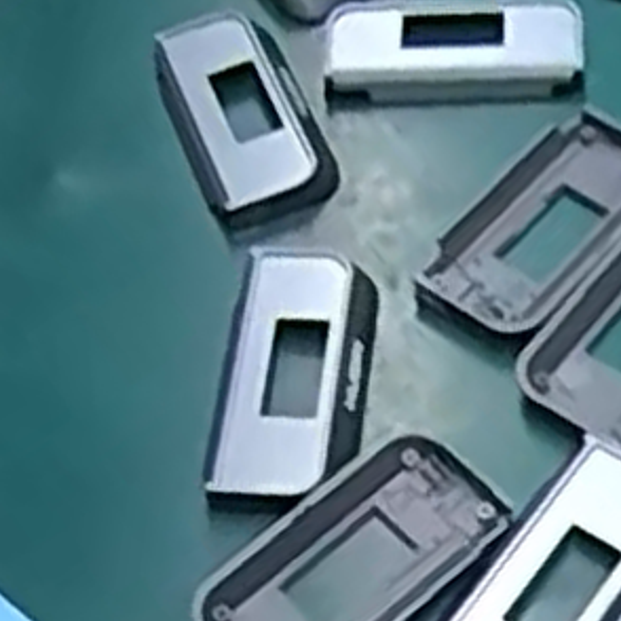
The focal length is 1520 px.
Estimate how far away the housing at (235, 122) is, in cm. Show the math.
Edges: (201, 19), (284, 213)
Actual size ≈ 6.1 cm
Size in pixels = √((284 − 201)² + (213 − 19)²) = 211 px
Depth = focal length × actual size ÷ size in pixels = 1520 × 6.1 ÷ 211 = 43.9 cm
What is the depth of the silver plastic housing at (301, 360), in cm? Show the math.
Edges: (314, 253), (275, 502)
Actual size ≈ 6.4 cm
Size in pixels = √((314 − 275)² + (502 − 253)²) = 252 px
Depth = focal length × actual size ÷ size in pixels = 1520 × 6.4 ÷ 252 = 38.6 cm
